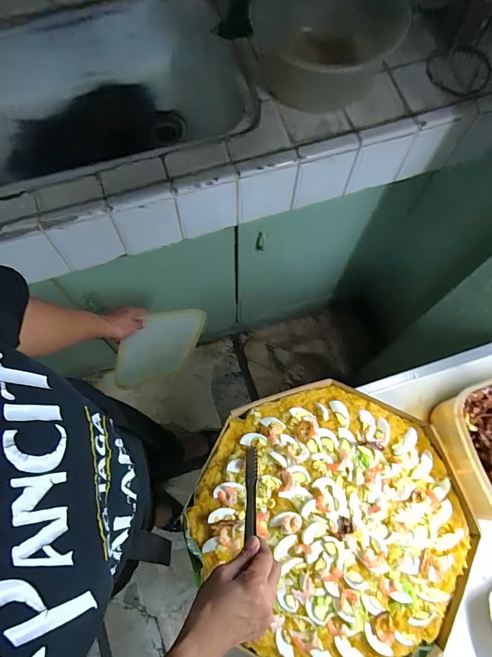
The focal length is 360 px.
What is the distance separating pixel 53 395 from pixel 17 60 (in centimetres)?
94.5

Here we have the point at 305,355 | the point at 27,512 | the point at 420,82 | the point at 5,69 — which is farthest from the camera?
the point at 305,355

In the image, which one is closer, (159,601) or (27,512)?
(27,512)

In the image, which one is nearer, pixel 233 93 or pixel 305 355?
pixel 233 93

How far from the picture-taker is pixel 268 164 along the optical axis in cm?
67.1

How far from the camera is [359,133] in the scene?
70.5 cm

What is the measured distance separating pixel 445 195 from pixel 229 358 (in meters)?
0.804

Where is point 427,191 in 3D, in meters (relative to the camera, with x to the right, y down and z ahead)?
(0.403, -0.284, 0.901)

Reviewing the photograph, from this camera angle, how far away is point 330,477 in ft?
1.662

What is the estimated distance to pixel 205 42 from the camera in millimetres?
842

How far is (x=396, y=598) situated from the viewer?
441 mm

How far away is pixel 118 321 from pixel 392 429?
1.589 feet

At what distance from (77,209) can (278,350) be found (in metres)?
0.908

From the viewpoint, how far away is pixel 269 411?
1.812 ft

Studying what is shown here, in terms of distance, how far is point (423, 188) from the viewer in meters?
0.900

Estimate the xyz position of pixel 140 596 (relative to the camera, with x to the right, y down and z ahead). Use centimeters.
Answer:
(-34.8, 88.8, 101.4)

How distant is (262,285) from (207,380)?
0.401 metres

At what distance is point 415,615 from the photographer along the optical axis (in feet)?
1.436

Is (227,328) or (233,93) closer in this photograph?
(233,93)

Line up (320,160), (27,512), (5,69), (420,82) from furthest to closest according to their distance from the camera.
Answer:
(5,69), (420,82), (320,160), (27,512)

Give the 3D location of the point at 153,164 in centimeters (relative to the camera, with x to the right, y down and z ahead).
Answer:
(-16.1, -26.4, 68.1)

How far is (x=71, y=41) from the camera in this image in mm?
899

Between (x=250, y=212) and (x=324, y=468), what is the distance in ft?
1.610
